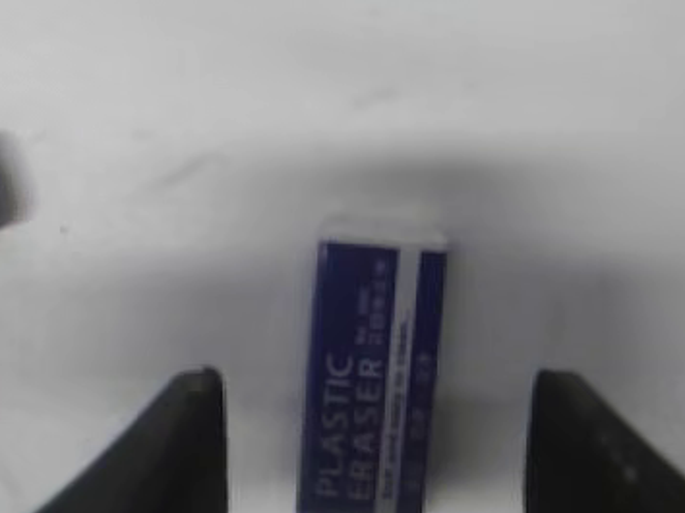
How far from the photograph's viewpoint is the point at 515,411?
0.500 ft

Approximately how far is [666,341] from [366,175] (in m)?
0.05

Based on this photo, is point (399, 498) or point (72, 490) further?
point (399, 498)

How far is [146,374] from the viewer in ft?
0.49

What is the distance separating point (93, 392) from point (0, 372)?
0.57 inches

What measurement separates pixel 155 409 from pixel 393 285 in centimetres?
4.3

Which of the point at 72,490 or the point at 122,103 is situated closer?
the point at 72,490

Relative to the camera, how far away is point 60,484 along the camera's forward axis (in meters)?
0.15

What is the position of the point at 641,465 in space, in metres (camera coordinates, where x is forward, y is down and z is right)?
(0.094, 0.020, 0.029)

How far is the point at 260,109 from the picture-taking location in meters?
0.14

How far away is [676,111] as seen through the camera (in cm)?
14.3

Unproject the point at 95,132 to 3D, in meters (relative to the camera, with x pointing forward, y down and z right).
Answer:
(0.143, -0.019, -0.037)

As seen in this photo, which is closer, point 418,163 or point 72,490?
point 72,490

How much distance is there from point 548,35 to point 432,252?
0.122 feet

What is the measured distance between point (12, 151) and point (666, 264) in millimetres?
101

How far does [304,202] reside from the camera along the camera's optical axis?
0.14 metres

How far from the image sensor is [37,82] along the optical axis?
0.463 ft

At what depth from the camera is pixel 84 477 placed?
0.09 meters

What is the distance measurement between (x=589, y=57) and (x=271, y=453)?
79mm

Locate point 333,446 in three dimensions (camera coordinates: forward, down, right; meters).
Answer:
(0.143, 0.028, -0.001)

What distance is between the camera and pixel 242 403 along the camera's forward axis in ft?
0.50
